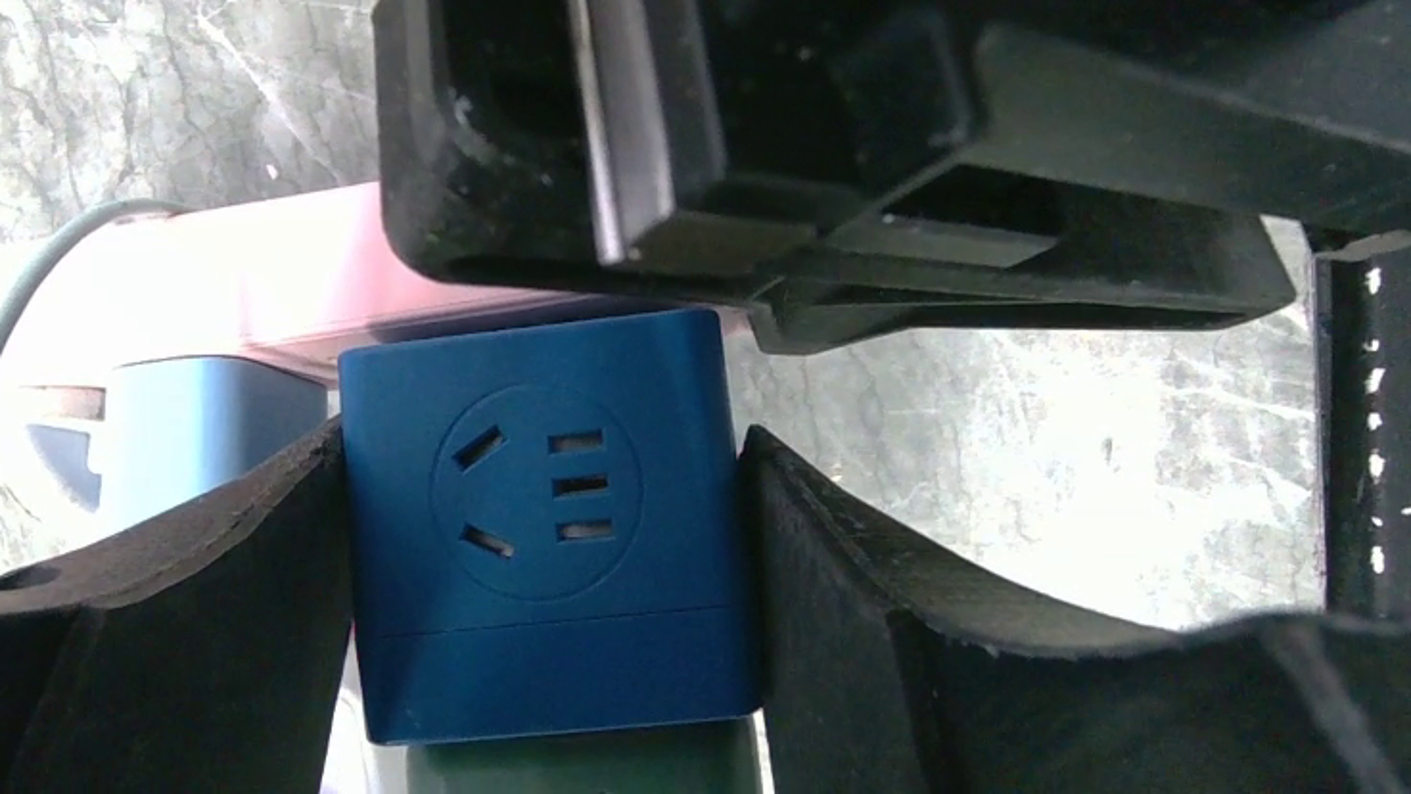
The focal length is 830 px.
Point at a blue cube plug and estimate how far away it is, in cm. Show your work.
Location: (549, 539)
Endpoints: (522, 329), (565, 731)
Size in pixels = sqrt((565 - 522)**2 + (731 - 329)**2) = 404 px
Real size ~ 5.7 cm
Depth = focal length * real size / size in pixels = 830 * 5.7 / 404 = 11.7 cm
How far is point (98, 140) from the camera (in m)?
0.240
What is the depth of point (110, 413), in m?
0.141
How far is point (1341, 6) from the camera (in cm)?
5.3
